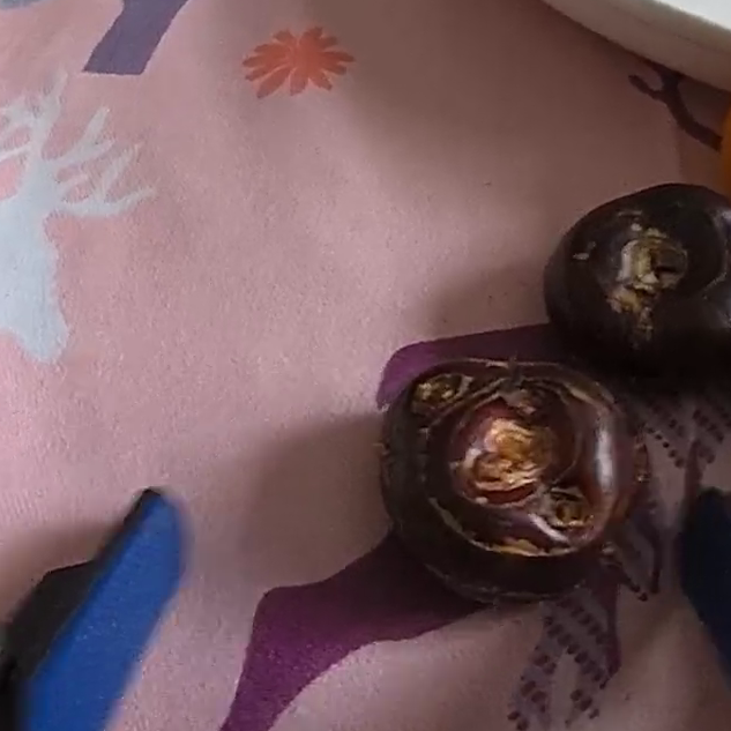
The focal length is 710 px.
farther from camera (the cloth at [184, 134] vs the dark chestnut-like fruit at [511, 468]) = the cloth
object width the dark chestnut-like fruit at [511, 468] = 40mm
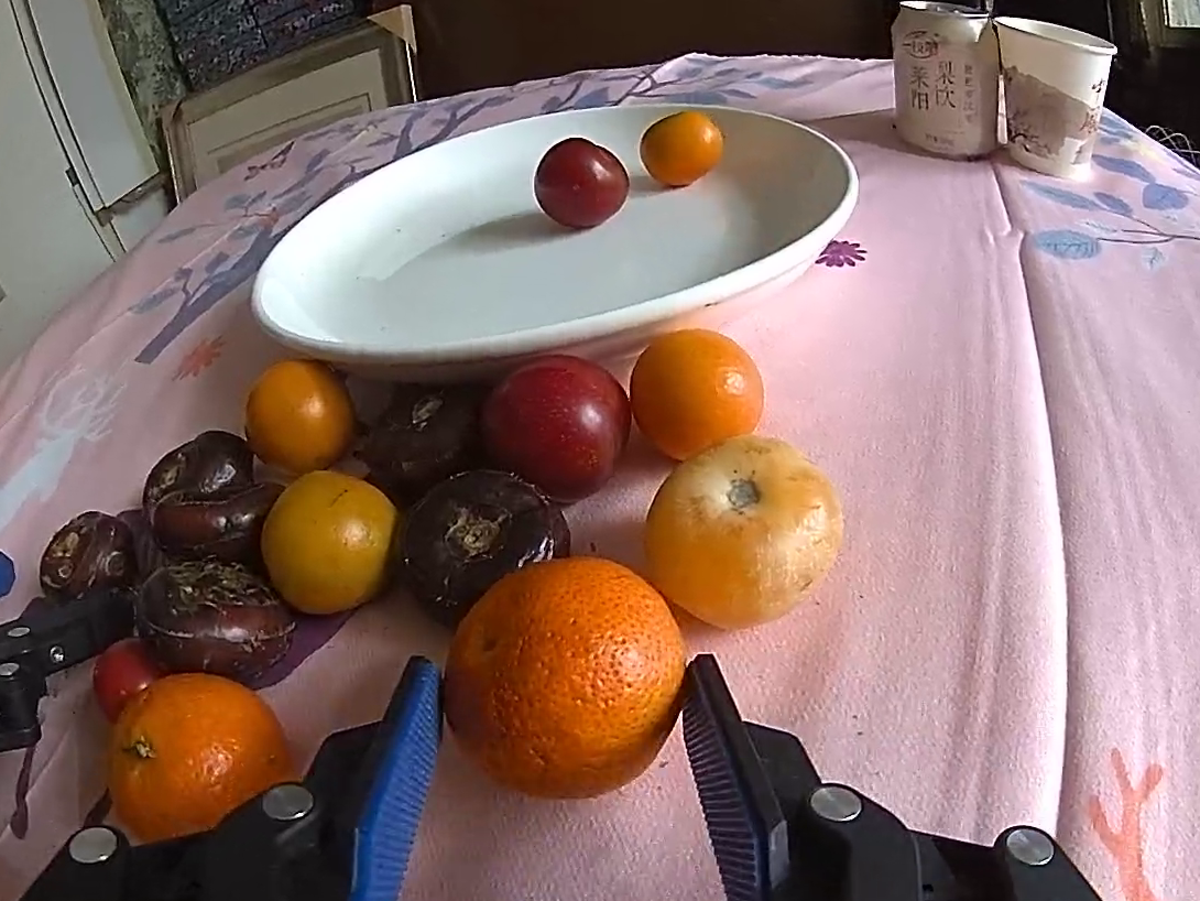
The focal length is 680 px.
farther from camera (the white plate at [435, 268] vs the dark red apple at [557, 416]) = the white plate
